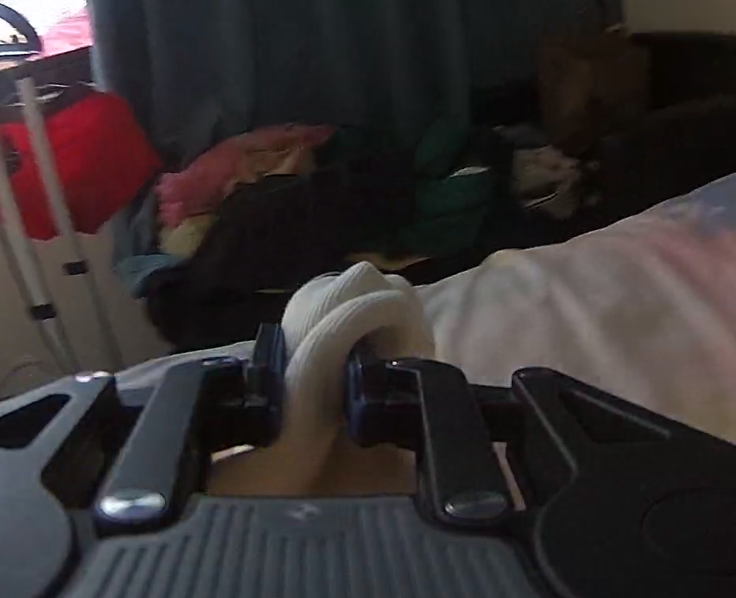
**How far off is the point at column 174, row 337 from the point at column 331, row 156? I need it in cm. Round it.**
Close to 54 centimeters.

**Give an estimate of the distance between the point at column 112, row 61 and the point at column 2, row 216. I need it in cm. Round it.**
About 56 centimeters apart.

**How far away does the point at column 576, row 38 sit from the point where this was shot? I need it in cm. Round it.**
141 centimeters or so.

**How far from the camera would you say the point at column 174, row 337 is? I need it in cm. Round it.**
Depth: 106 centimeters.

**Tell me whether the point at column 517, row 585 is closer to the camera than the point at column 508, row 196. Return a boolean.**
true

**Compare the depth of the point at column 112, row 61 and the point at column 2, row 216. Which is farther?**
The point at column 112, row 61 is further.

